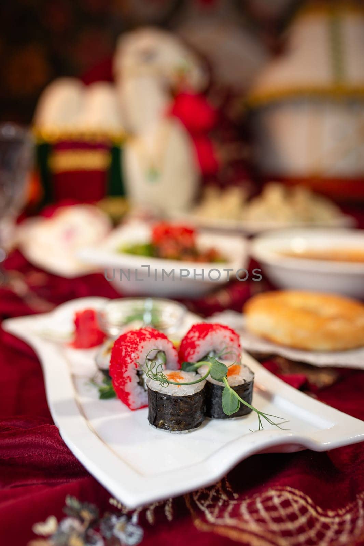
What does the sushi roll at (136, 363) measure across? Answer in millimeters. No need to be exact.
Looks like 39 millimeters.
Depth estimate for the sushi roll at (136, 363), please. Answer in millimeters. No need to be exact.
427 millimeters.
